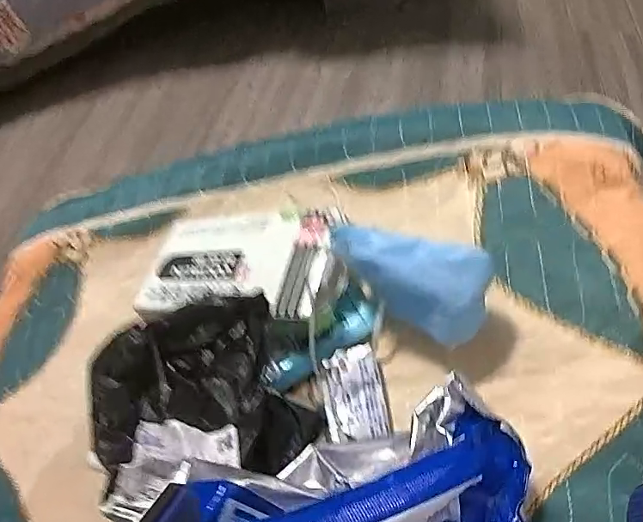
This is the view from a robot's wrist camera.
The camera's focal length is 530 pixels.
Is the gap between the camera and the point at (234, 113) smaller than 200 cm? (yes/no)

Yes.

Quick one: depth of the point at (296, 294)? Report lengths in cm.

Roughly 28.0 cm.

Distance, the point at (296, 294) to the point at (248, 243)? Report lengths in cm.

Roughly 5.5 cm.

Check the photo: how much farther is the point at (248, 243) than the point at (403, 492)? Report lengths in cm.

Roughly 14.2 cm.

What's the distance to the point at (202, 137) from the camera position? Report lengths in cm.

Roughly 84.3 cm.

